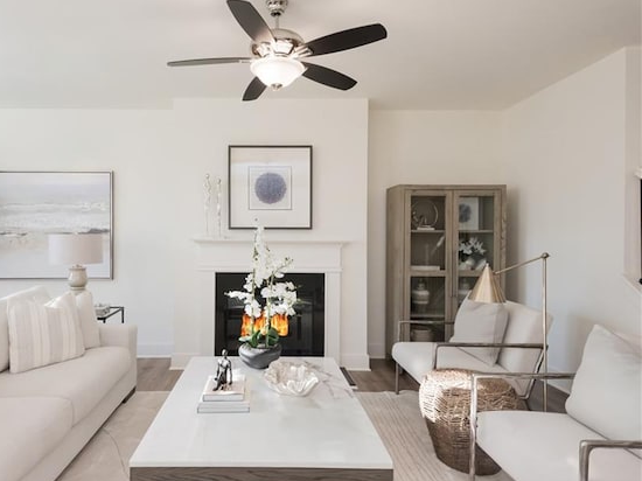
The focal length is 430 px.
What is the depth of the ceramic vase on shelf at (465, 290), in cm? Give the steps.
Endpoints: (462, 277), (459, 306)
True size ~ 26.9 cm
Apparent size = sqrt((462 - 459)**2 + (306 - 277)**2) = 29 px
Distance = focal length * true size / apparent size = 430 * 26.9 / 29 = 398.9 cm
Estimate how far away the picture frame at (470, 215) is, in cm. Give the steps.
Endpoints: (468, 196), (469, 230)
True size ~ 31.9 cm
Apparent size = sqrt((469 - 468)**2 + (230 - 196)**2) = 34 px
Distance = focal length * true size / apparent size = 430 * 31.9 / 34 = 403.4 cm
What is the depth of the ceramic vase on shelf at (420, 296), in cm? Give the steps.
Endpoints: (420, 279), (420, 313)
True size ~ 31.3 cm
Apparent size = 313 - 279 = 34 px
Distance = focal length * true size / apparent size = 430 * 31.3 / 34 = 395.9 cm
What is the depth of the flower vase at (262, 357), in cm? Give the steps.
Endpoints: (238, 353), (280, 354)
True size ~ 24.2 cm
Apparent size = sqrt((280 - 238)**2 + (354 - 353)**2) = 42 px
Distance = focal length * true size / apparent size = 430 * 24.2 / 42 = 247.8 cm
